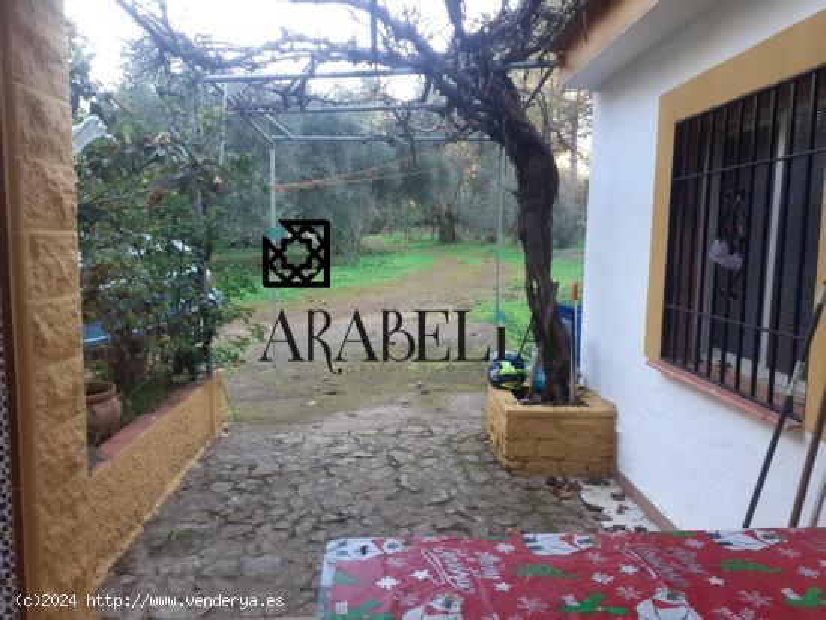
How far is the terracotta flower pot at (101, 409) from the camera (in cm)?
300.5
